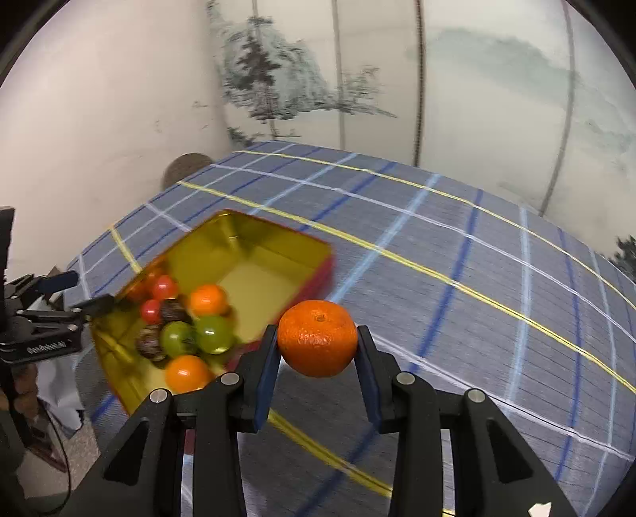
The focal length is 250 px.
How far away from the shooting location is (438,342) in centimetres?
20.1

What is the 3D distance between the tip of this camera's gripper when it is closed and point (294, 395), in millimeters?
86

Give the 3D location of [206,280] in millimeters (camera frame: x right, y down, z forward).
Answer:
(-135, 13, 280)

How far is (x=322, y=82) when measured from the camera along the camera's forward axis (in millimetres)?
932

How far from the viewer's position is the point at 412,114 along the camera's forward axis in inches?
26.39

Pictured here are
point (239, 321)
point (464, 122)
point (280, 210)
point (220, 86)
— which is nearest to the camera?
point (239, 321)

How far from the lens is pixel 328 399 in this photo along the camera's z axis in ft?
0.577

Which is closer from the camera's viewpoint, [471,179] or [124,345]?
[124,345]

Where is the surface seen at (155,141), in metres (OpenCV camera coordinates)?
(-1.085, -0.868, 1.214)

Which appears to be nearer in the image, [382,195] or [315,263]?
[315,263]

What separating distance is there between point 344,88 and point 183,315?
3.715 ft

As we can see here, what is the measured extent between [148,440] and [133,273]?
35.6 centimetres

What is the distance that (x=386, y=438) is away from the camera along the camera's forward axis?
147mm

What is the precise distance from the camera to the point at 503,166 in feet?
1.823

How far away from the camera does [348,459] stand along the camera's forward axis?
0.139 m

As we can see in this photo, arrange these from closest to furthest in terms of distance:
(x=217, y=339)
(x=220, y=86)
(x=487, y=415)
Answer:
(x=487, y=415)
(x=217, y=339)
(x=220, y=86)

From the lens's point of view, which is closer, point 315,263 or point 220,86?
point 315,263

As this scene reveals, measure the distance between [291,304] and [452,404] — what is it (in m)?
0.143

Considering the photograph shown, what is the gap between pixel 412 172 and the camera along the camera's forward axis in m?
0.464

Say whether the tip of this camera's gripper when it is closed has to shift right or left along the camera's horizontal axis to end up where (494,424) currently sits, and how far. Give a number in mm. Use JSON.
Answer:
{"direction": "right", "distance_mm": 53}

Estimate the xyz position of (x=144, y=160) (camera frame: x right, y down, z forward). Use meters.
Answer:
(-1.145, -0.735, 1.215)

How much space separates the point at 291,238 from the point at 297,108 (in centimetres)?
120.6

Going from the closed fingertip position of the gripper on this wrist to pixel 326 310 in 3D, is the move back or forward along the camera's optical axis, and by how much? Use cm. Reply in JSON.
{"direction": "back", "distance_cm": 2.3}

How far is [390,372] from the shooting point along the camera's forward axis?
0.260 feet

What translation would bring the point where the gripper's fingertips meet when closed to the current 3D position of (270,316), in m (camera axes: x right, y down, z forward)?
(-0.046, 0.010, 0.109)

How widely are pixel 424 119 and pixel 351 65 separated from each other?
17.55 inches

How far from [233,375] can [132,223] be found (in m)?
0.534
